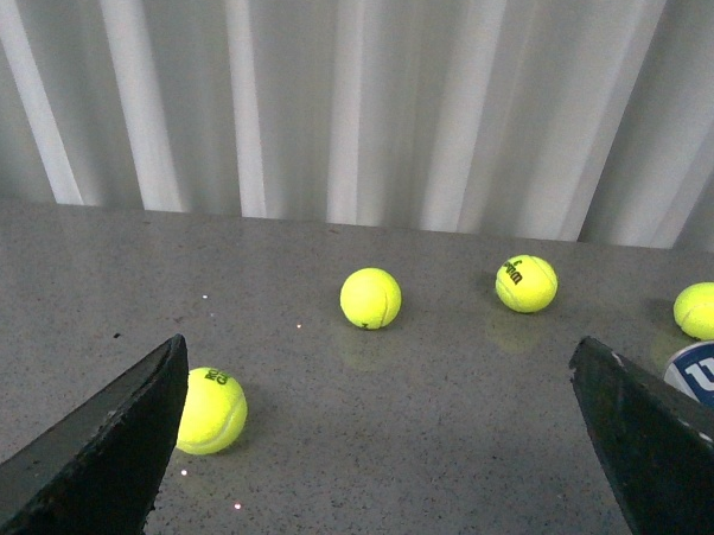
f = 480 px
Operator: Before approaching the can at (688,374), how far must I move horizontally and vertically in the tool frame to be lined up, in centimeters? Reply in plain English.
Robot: To center the can at (688,374) on the tool axis, the gripper moves 26.9 cm to the right and 19.3 cm down.
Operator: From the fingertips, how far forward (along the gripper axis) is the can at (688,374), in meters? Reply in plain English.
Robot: Moving straight along its axis, the tool tip reaches the level of the can at (688,374) after 0.194 m.
